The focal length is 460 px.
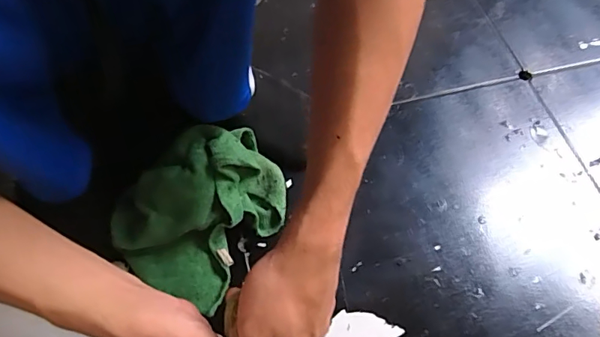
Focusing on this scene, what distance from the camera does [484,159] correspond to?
563 mm

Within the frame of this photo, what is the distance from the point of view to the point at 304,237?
0.306m

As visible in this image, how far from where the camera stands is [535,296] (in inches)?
18.65

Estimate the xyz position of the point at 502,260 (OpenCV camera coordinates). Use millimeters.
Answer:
(220, 100, 497)

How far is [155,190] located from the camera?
0.470 m

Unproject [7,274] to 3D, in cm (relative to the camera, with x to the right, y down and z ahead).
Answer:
(-19.7, 7.1, 30.9)

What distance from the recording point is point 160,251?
492mm

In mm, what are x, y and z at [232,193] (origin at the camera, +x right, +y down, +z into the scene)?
(-73, 27, 493)

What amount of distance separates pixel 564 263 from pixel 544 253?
22mm

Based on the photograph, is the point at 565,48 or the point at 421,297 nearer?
the point at 421,297

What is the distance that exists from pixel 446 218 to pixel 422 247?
49 mm

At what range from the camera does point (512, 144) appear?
0.569 meters

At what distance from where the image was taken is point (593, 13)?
71.3 cm

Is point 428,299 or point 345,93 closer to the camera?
point 345,93

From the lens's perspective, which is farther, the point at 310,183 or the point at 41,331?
the point at 41,331

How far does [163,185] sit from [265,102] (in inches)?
6.58

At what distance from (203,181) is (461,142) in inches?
12.60

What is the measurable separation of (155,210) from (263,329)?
21.2 cm

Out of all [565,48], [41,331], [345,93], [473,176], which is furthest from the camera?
[565,48]

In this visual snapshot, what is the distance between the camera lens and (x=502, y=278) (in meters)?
0.488

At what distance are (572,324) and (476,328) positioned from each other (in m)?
0.097

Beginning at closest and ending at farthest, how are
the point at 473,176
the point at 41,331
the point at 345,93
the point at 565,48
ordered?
the point at 345,93
the point at 41,331
the point at 473,176
the point at 565,48

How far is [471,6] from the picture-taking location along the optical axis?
68.9 cm
